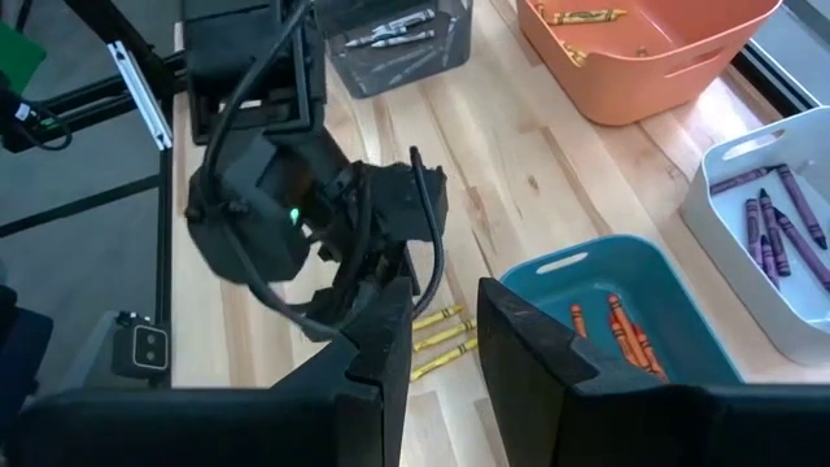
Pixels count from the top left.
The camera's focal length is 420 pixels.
Seen through the back of a slide of this image, which side holds the orange bin at pixel (658, 70), right or left? Answer in JSON.
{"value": "left"}

One statement says the teal bin at pixel (617, 265) is right of the image centre; another says it is left. Which should be accepted, the second or the first? Answer in JSON.
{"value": "the first"}

